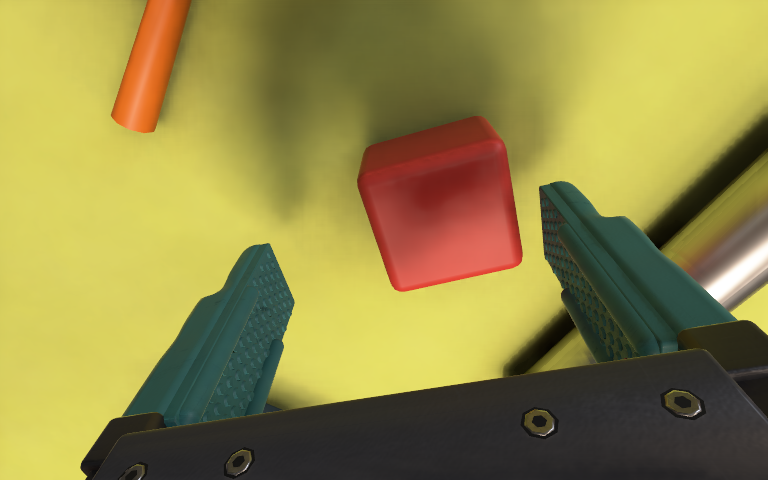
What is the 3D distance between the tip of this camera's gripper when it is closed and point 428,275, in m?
0.015

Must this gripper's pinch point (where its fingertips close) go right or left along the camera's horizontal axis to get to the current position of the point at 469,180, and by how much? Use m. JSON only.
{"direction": "right", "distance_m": 0.020}

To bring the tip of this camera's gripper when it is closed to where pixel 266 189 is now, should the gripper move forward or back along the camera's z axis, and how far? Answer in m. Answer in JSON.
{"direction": "forward", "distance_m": 0.036}

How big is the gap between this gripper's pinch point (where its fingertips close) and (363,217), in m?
0.046

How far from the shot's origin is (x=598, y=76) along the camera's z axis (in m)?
0.162

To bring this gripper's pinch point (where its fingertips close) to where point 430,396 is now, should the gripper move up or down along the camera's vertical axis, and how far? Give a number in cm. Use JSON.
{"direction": "down", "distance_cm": 2.1}

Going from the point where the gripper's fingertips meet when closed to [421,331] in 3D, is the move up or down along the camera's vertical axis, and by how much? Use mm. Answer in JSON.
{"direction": "down", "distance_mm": 45}

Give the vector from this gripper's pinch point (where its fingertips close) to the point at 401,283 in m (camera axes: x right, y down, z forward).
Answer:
(-0.001, 0.014, 0.009)

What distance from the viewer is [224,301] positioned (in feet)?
0.403

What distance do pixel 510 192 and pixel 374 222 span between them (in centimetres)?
4.8

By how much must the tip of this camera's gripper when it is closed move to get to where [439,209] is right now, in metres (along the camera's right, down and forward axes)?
(0.011, -0.014, -0.006)

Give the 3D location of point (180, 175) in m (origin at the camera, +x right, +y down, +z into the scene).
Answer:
(-0.090, -0.028, 0.187)

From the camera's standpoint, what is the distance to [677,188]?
0.183m

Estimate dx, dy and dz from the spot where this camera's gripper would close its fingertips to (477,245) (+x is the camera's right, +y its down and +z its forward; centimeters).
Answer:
(2.6, -0.1, 0.0)

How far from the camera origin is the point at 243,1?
154 mm

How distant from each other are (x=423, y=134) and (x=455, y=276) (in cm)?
5.6

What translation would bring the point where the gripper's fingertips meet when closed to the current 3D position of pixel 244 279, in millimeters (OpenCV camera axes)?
(-52, 9, -20)

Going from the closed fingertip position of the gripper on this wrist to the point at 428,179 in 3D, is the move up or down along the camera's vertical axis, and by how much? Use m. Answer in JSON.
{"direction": "up", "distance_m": 0.023}

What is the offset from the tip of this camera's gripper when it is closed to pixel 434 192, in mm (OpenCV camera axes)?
(9, -19, -9)

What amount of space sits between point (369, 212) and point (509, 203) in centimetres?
4.9
